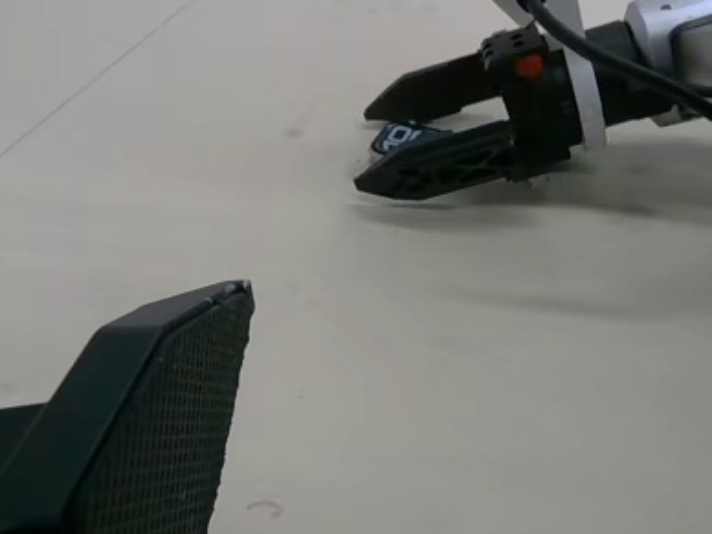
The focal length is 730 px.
From the surface at (547, 325) to the surface at (336, 147) it is 6.5 inches.
Seen from the camera, the surface at (408, 248) lies at a depth of 12.5 inches.
The surface at (336, 147) appears at a camera distance of 15.2 inches.
Along the camera's viewing axis, the surface at (547, 325) is 10.8 inches out.
The distance from the camera to the surface at (566, 83) is 12.1 inches.
Looking at the surface at (533, 162) and the surface at (393, 116), the camera sits closer to the surface at (533, 162).
Relative to the camera, the surface at (553, 294) sits at a depth of 11.3 inches.
